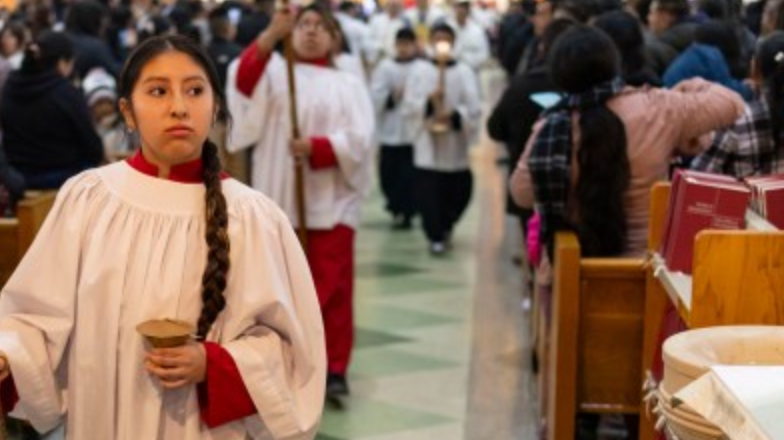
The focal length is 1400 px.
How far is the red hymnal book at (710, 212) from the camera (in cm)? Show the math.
Edge pixels: (705, 173), (688, 273)
Actual size: about 27.6 cm
Size in the image = sqrt((705 - 688)^2 + (273 - 173)^2) = 101 px
Depth = focal length * actual size / size in the image = 1400 * 27.6 / 101 = 382.6 cm
